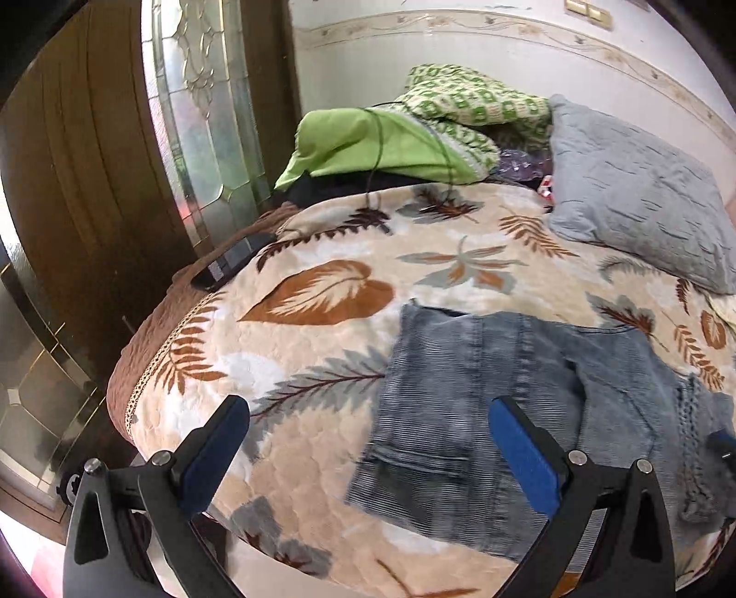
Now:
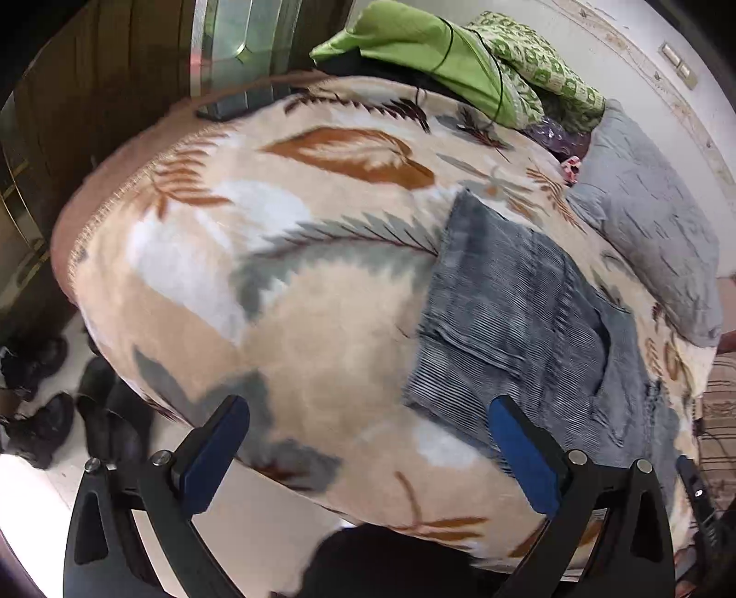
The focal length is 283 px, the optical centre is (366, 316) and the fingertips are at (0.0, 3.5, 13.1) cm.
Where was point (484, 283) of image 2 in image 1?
[422, 398]
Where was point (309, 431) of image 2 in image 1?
[303, 533]
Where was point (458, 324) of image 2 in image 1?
[398, 443]
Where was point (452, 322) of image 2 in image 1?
[392, 442]
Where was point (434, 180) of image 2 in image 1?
[393, 292]
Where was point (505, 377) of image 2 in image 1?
[445, 479]
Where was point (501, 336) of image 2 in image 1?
[441, 443]
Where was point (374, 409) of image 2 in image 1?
[347, 515]
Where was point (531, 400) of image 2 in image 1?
[480, 492]
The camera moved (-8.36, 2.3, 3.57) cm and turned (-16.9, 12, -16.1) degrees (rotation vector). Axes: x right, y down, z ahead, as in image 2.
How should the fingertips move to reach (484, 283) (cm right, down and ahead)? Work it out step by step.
Same point in image 1: (422, 398)
Lens distortion: small
Corrected for the turn = (422, 398) rotated by (16.9, -12, 16.1) degrees = (349, 316)
Shift in x = 349 - 484 = -135 px
Pixels from centre = 349 - 366 = -17 px
Depth = (focal length · move right - pixels from centre · move ahead) / shift = (283 · (-8.36) - (-17) · 3.57) / (-135) = (-2365.88 - (-60.69)) / (-135) = -2305.19 / (-135) = 17.1 cm
Right of the camera ≈ 7.6 cm
Down from the camera ≈ -2.2 cm
From the fingertips = (right, down, depth) - fingertips = (7.6, -2.2, 17.1) - (0.0, 3.5, 13.1) = (7.6, -5.7, 4.0) cm
Would closing now pinch that exact spot? no
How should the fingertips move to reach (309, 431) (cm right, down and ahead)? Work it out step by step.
Same point in image 1: (303, 533)
Lens distortion: too large to triangulate
Depth ≈ 13.8 cm
Right of the camera ≈ -3.0 cm
Down from the camera ≈ 6.0 cm
From the fingertips = (right, down, depth) - fingertips = (-3.0, 6.0, 13.8) - (0.0, 3.5, 13.1) = (-3.0, 2.5, 0.7) cm
Would closing now pinch that exact spot? no
